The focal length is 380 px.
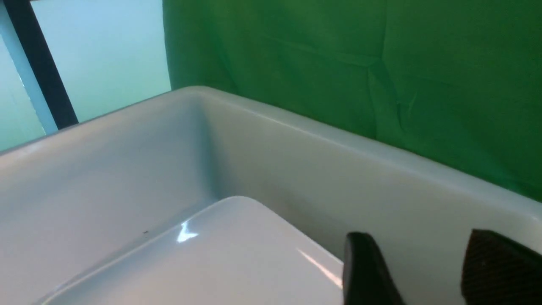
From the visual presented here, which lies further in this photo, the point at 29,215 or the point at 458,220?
the point at 29,215

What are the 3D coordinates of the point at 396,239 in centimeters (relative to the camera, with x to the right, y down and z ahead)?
(10.4, 7.1, 34.1)

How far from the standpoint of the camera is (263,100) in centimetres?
43.0

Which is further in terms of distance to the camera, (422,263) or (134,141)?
(134,141)

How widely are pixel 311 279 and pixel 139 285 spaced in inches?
6.14

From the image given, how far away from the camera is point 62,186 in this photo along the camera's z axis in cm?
36.9

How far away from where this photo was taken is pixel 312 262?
366 mm

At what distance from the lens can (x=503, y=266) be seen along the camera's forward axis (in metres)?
0.095

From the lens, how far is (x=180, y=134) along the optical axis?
449mm

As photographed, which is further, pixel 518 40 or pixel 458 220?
pixel 458 220

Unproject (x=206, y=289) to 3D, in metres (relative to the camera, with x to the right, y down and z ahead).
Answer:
(-0.066, 0.119, 0.352)

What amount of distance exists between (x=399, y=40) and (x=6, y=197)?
1.163ft

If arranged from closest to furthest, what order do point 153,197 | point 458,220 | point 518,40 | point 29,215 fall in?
point 518,40
point 458,220
point 29,215
point 153,197

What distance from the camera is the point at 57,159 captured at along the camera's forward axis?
0.363 metres

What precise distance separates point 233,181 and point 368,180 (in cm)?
20.4

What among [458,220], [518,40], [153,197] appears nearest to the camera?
[518,40]

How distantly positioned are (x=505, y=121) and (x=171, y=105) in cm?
32.3

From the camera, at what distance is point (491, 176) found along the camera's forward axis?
284mm

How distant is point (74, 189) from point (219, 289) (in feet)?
0.569

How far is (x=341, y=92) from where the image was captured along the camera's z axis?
34.6 centimetres

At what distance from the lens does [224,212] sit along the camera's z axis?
0.421m

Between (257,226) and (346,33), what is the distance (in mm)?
210

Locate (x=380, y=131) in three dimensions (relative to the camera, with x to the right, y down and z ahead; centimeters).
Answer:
(8.8, -2.5, 33.6)
